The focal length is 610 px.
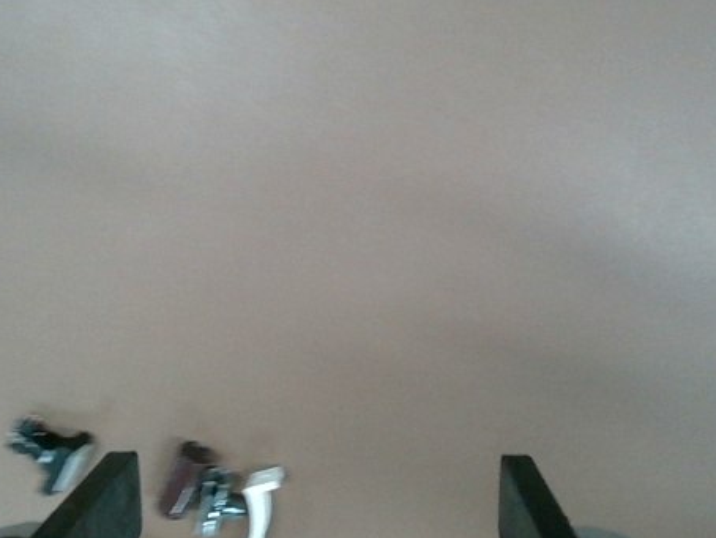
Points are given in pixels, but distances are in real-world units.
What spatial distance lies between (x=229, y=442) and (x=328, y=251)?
192mm

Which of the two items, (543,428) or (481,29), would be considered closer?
(481,29)

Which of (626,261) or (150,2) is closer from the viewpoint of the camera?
(150,2)

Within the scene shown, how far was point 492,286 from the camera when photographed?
496 mm

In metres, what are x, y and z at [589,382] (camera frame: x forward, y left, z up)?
(0.514, -0.194, -0.095)

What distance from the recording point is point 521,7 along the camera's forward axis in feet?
1.463

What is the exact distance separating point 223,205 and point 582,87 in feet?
0.957

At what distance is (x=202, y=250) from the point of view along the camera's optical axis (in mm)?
494

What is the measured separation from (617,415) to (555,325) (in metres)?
0.099

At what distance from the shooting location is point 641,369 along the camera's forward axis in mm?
511

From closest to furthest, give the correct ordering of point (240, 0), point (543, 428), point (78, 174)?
point (240, 0) < point (78, 174) < point (543, 428)

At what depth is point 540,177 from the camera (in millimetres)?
475

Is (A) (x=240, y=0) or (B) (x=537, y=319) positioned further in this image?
(B) (x=537, y=319)

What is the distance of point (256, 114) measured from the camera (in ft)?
1.534

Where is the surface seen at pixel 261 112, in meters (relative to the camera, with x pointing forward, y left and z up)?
(0.467, 0.074, 0.120)

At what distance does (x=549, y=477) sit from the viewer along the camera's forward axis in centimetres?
53.6

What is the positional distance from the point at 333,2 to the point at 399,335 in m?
0.264

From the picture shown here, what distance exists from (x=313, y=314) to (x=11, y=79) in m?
0.297

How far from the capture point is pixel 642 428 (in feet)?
1.716

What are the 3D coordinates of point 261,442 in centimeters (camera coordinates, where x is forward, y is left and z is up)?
(53.3, 8.4, -15.0)

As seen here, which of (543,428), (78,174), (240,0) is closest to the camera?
(240,0)

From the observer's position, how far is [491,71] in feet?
1.499

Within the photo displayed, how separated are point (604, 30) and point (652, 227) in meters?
0.157
